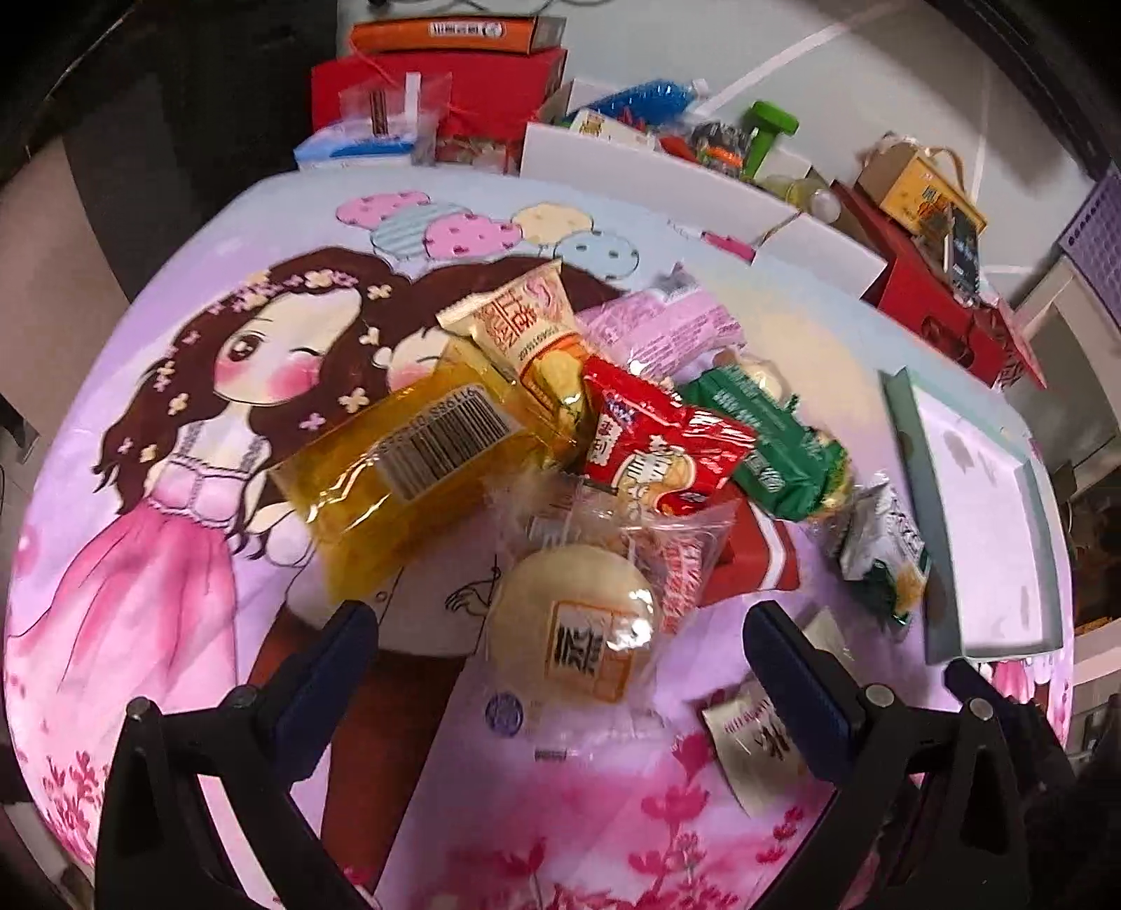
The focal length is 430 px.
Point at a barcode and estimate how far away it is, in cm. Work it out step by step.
Position in the image: (461, 425)
Endpoints: (384, 478), (494, 405)
Apparent span = √((494 - 384)² + (478 - 405)²) = 132 px
True span ≈ 4.5 cm
Distance = focal length × true span / apparent span = 430 × 4.5 / 132 = 14.7 cm
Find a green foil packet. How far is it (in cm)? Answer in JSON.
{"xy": [796, 472], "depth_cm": 15.5}
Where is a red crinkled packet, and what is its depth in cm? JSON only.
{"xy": [663, 453], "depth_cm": 14.7}
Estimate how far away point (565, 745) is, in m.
0.136
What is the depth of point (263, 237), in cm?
21.9
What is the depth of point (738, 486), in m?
0.175
